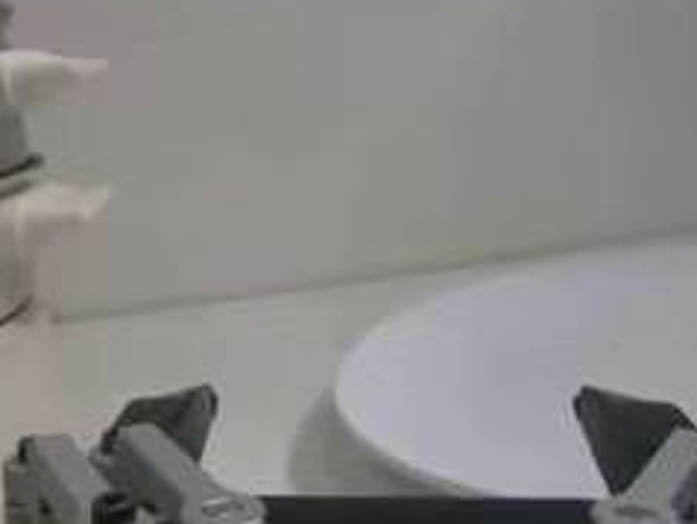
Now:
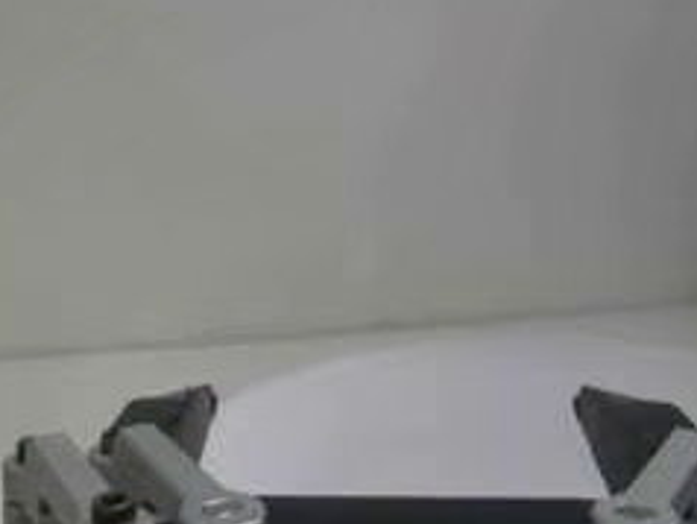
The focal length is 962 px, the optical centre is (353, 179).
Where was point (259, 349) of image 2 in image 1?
[381, 286]
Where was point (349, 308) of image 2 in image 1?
[463, 242]
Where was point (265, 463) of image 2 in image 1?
[425, 377]
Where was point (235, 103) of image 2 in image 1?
[340, 52]
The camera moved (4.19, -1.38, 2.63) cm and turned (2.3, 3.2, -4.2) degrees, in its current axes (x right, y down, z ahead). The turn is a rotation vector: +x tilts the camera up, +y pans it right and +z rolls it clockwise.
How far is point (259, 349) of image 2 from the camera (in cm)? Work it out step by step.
Same point in image 1: (381, 286)
Lens distortion: small
Corrected for the turn = (381, 286) rotated by (-2.3, -3.2, 4.2) degrees = (318, 325)
Parallax in x = 318 - 259 = 59 px
Pixels from centre = 318 - 353 = -35 px
Depth = (focal length * move right - pixels from centre * move ahead) / parallax = (962 * 4.19 - (-35) * 2.63) / 59 = (4030.78 - (-92.05)) / 59 = 4122.83 / 59 = 69.9 cm
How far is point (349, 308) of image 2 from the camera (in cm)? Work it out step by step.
Same point in image 1: (463, 242)
Lens distortion: small
Corrected for the turn = (463, 242) rotated by (-2.3, -3.2, 4.2) degrees = (403, 286)
Parallax in x = 403 - 349 = 54 px
Pixels from centre = 403 - 353 = 50 px
Depth = (focal length * move right - pixels from centre * move ahead) / parallax = (962 * 4.19 - 50 * 2.63) / 54 = (4030.78 - 131.5) / 54 = 3899.28 / 54 = 72.2 cm
